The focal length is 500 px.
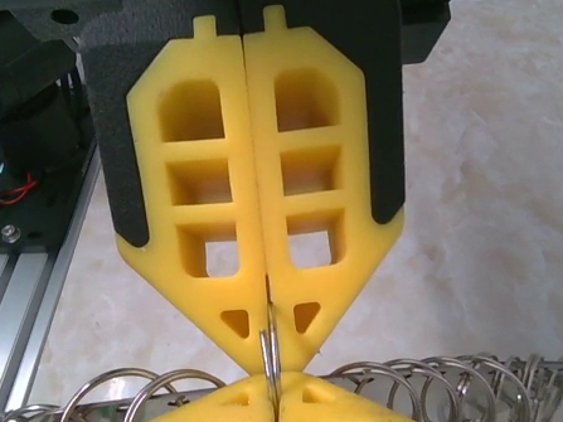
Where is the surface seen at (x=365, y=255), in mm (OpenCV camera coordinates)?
(15, 8, 90)

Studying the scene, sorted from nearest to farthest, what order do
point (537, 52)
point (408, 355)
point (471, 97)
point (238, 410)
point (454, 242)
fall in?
point (238, 410) < point (408, 355) < point (454, 242) < point (471, 97) < point (537, 52)

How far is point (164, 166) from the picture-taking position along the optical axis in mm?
86

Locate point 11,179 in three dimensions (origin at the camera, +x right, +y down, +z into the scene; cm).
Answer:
(-22.1, -2.6, 40.2)

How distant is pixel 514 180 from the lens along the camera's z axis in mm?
394

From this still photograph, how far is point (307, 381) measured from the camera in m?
0.085

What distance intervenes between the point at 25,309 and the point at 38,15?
0.285 metres

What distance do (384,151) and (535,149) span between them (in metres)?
0.387

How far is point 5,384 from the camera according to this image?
302mm

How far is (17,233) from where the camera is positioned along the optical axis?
367 mm

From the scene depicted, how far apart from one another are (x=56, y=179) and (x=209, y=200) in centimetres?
34.6

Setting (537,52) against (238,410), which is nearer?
(238,410)

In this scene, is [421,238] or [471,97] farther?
[471,97]

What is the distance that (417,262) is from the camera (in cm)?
34.8

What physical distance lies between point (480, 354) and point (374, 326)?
6.5 cm

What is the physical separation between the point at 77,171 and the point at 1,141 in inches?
2.34

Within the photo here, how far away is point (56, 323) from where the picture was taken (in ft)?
1.075

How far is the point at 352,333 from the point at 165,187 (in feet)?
0.824

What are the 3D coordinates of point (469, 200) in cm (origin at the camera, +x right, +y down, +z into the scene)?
(14.5, -0.8, 38.3)

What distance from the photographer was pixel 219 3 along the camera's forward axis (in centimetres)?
8.2

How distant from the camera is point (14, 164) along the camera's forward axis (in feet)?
1.298

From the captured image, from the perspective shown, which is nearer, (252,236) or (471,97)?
(252,236)

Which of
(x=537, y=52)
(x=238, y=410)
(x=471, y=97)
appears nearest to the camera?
(x=238, y=410)
